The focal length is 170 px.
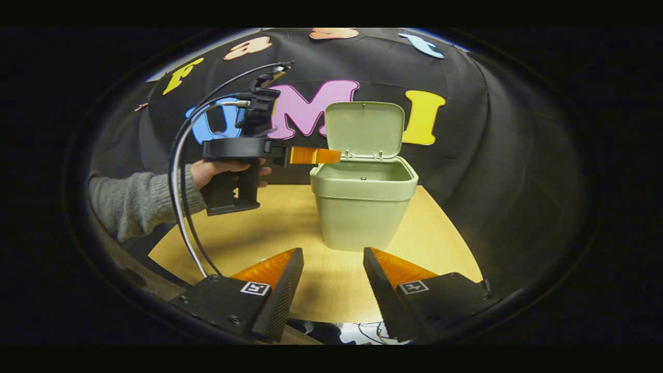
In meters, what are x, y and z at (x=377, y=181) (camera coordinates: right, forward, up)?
(0.080, 0.278, 0.018)

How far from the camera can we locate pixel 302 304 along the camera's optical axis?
277mm

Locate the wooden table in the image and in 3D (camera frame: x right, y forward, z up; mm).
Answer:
[259,232], at (-259, 522, -170)

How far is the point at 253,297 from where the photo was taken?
0.059m

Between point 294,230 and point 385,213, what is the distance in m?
0.337

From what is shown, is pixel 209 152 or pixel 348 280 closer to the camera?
pixel 209 152

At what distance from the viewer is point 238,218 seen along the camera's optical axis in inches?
23.89

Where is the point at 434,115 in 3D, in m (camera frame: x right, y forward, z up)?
(0.416, 0.496, 0.346)

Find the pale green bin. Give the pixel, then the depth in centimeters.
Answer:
(365, 207), 31.7 centimeters

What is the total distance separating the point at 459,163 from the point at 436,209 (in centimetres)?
33.4

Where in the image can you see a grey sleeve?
(139, 204)

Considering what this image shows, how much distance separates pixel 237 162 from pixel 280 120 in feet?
1.554

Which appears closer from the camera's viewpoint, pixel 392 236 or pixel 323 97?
pixel 392 236

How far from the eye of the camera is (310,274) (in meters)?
0.364

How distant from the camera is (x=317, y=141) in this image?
0.623 metres

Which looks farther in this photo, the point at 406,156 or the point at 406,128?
the point at 406,156

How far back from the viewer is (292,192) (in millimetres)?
815

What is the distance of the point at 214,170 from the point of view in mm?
149

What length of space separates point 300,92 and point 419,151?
1.820 ft

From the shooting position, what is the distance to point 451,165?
0.660 m
